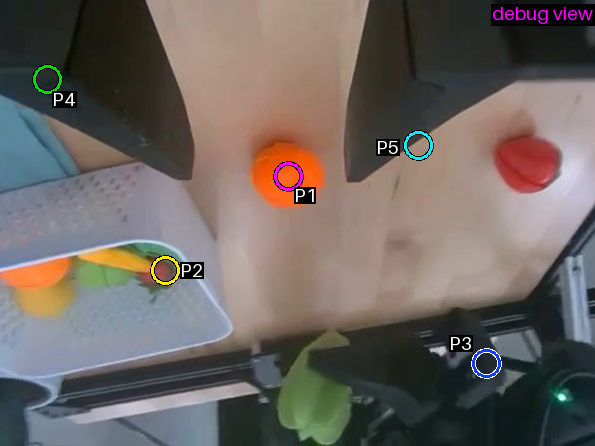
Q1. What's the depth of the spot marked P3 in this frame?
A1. about 230mm

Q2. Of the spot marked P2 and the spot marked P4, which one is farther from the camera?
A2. the spot marked P2

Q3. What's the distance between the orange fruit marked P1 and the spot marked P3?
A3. about 173mm

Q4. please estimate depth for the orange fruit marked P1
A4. about 288mm

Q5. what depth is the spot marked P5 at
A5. about 325mm

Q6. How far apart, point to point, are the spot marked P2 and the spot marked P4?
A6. about 312mm

